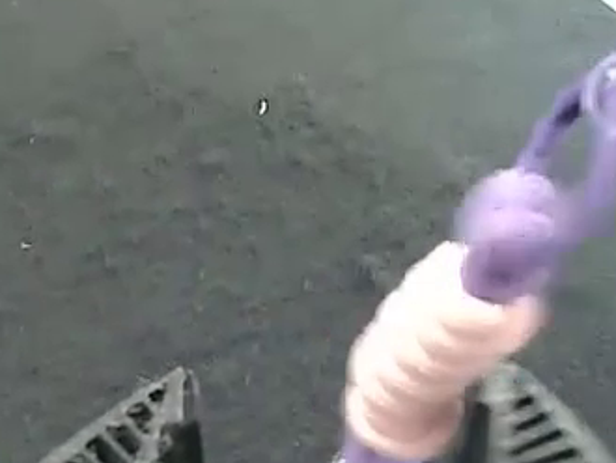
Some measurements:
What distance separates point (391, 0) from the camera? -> Looks like 51.6 cm.
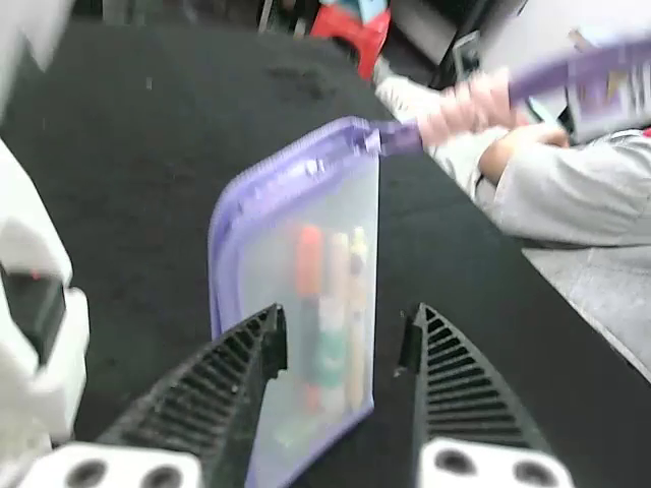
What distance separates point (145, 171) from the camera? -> Looks like 45.5 cm.
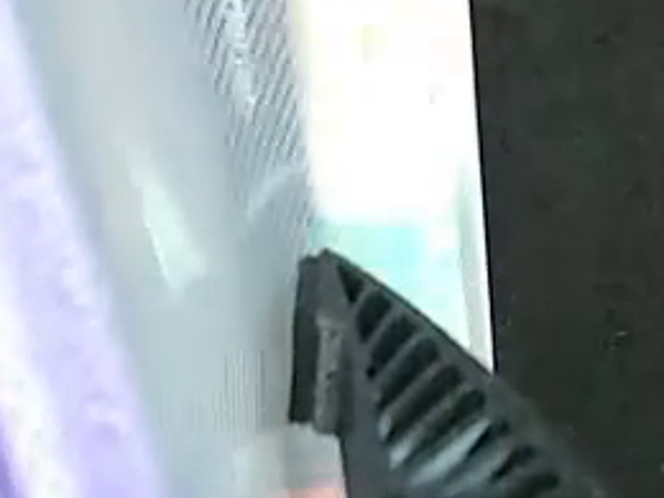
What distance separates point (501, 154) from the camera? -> Looks like 18.1 cm.
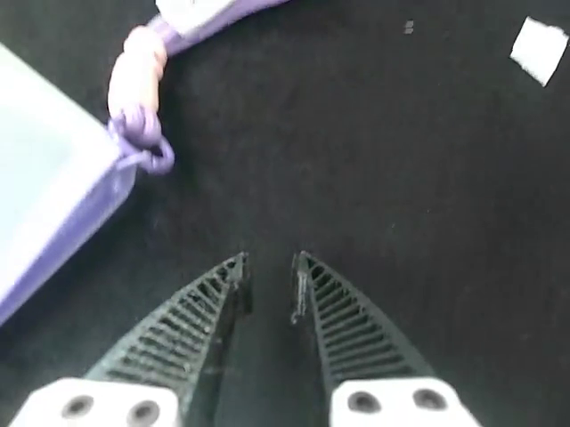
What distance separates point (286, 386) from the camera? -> Looks like 17.0 cm.
